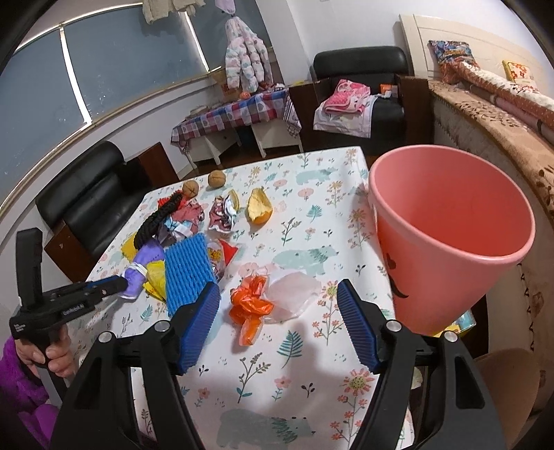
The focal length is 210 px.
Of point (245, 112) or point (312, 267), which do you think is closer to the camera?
point (312, 267)

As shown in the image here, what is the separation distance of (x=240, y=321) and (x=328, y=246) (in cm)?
11.4

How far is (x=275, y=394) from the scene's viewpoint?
0.118m

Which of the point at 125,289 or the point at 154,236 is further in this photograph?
the point at 154,236

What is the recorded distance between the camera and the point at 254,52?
4.386 feet

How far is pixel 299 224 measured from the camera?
0.835ft

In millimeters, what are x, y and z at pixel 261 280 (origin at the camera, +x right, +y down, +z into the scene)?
(-12, 38, 153)

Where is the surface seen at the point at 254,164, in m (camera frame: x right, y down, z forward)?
(-0.045, -0.123, 0.399)

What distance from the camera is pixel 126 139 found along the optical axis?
55.24 inches

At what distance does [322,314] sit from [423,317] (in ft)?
0.525

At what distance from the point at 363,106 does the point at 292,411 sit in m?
1.371

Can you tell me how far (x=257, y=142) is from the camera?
1663 mm

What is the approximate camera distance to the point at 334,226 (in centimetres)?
23.3

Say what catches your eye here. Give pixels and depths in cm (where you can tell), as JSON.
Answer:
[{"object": "pink bucket", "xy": [450, 242]}, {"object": "clear plastic bag", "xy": [294, 292]}, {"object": "orange crumpled wrapper", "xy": [251, 306], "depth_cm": 14.2}]

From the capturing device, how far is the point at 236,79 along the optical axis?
1.413 m

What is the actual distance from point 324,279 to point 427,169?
0.778 feet

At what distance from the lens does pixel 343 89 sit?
3.952ft
